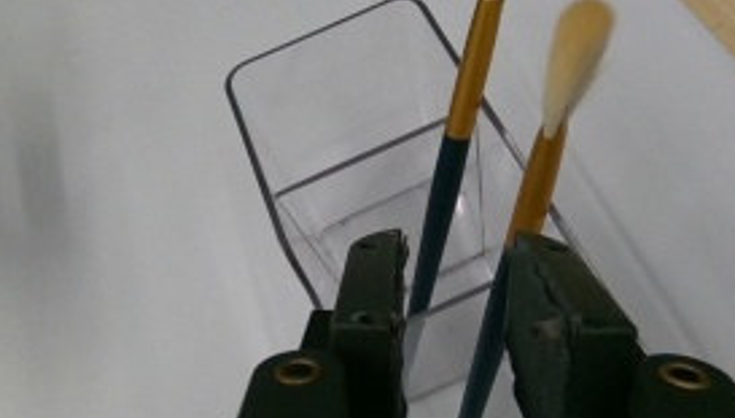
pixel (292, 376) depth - 70 millimetres
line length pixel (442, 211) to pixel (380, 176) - 20 millimetres
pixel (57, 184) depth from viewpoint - 303 millimetres
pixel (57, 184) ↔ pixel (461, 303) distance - 244 millimetres
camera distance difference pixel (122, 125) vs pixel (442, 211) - 149 millimetres
